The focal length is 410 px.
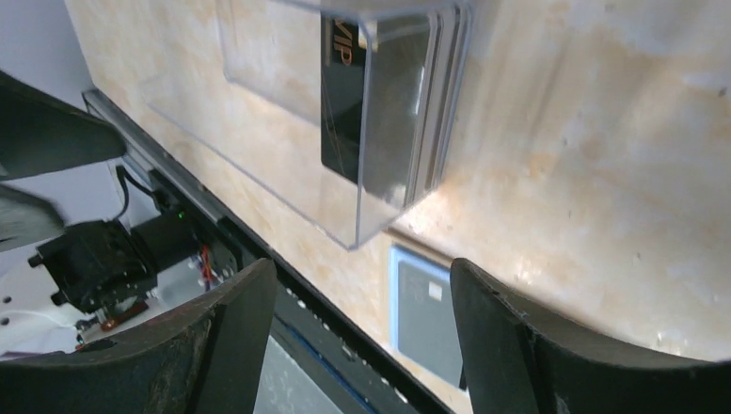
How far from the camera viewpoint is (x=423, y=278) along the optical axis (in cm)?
23.9

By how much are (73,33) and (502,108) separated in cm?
65.3

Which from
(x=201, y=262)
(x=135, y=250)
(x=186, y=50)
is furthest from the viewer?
(x=201, y=262)

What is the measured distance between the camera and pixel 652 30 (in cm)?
12.1

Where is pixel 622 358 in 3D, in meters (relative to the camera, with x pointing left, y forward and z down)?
(-0.040, 0.061, 0.023)

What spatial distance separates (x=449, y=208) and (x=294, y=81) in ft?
0.409

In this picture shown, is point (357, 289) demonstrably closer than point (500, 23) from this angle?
No

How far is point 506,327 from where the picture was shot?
89 mm

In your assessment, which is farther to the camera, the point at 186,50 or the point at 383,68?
the point at 186,50

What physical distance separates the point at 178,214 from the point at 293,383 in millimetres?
253

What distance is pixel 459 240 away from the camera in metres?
0.215

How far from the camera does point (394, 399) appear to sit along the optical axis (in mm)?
348

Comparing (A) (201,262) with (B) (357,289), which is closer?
(B) (357,289)

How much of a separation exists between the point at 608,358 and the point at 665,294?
0.120m

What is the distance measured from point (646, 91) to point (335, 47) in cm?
11.7

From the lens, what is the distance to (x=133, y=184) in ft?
2.019

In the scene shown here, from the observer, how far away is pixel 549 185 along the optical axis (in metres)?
0.166

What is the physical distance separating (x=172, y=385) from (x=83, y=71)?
70.2cm

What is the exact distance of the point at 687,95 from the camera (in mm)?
122

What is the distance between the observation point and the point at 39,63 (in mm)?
567

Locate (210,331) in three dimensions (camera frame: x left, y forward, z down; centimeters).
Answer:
(3.3, 8.7, 2.6)

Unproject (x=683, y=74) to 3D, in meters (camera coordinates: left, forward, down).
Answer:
(-0.097, 0.120, -0.040)

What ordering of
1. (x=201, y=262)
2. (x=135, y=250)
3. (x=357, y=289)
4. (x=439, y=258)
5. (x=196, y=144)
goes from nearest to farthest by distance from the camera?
(x=439, y=258) < (x=357, y=289) < (x=196, y=144) < (x=135, y=250) < (x=201, y=262)
